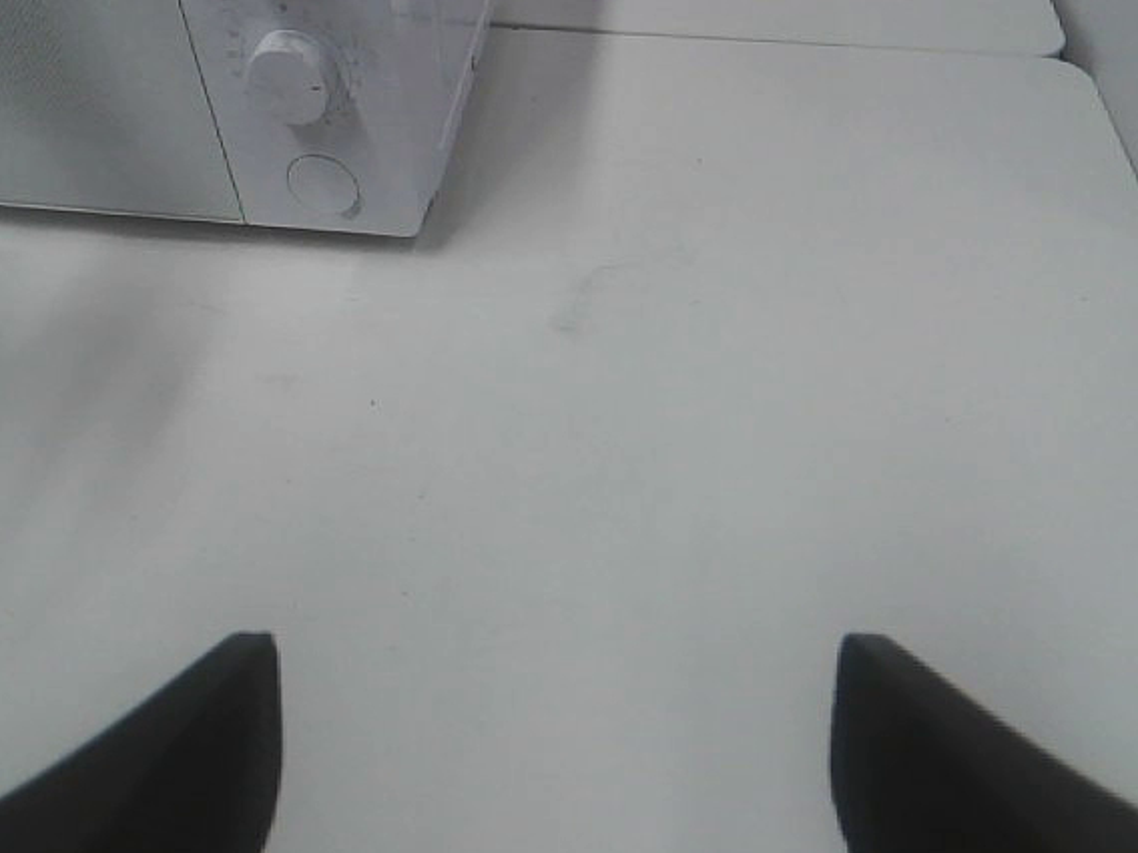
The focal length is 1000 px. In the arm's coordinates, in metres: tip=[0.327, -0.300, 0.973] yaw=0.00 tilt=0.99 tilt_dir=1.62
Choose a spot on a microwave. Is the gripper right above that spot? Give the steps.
Microwave: at (304, 113)
Where the gripper would land: below the image
Gap right in the image ~ -0.118 m
Gap up in the image ~ 0.337 m
Image right, in the arm's axes = (cos(yaw), sin(yaw)) = (cos(0.00), sin(0.00)) = (1.000, 0.000)
Image up, in the arm's axes = (-sin(yaw), cos(yaw)) = (0.000, 1.000)
Move = gap right * image right + gap up * image up = -0.118 * (1.000, 0.000) + 0.337 * (0.000, 1.000) = (-0.118, 0.337) m
Target = tip + move = (0.327, -0.300) + (-0.118, 0.337) = (0.209, 0.037) m
Length of the move = sqrt((-0.118)**2 + 0.337**2) = 0.357 m
Lined up (within 0.02 m)? 0.357 >= 0.02, so no
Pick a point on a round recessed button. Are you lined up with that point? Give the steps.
Round recessed button: at (322, 183)
Where the gripper would land: below the image
Gap right in the image ~ -0.124 m
Gap up in the image ~ 0.351 m
Image right, in the arm's axes = (cos(yaw), sin(yaw)) = (cos(0.00), sin(0.00)) = (1.000, 0.000)
Image up, in the arm's axes = (-sin(yaw), cos(yaw)) = (0.000, 1.000)
Move = gap right * image right + gap up * image up = -0.124 * (1.000, 0.000) + 0.351 * (0.000, 1.000) = (-0.124, 0.351) m
Target = tip + move = (0.327, -0.300) + (-0.124, 0.351) = (0.203, 0.051) m
Length of the move = sqrt((-0.124)**2 + 0.351**2) = 0.372 m
Lined up (within 0.02 m)? 0.372 >= 0.02, so no
